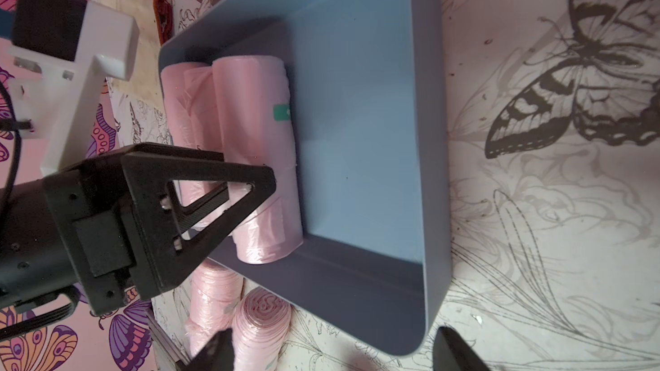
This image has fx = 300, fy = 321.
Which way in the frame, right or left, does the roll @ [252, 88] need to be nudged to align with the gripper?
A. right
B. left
A
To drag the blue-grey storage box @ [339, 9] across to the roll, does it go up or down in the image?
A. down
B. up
A
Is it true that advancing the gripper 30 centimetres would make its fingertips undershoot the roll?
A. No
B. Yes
A
